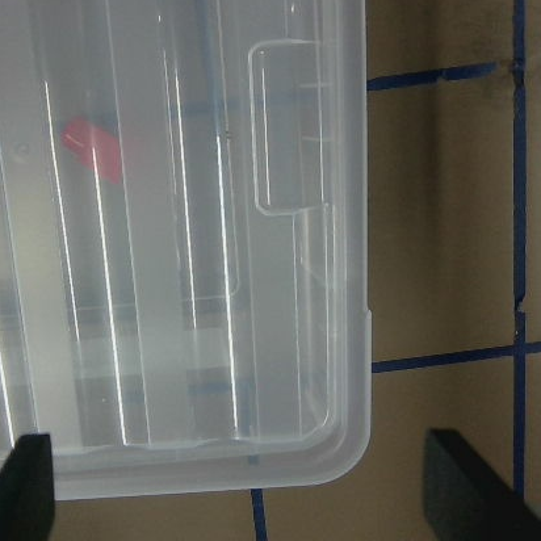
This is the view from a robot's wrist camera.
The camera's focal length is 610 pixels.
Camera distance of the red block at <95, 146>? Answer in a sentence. The camera is 385 millimeters from the red block at <95, 146>.
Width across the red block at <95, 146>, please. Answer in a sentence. I'd put it at 26 millimeters.
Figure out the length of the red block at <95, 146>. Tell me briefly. Estimated 43 millimeters.
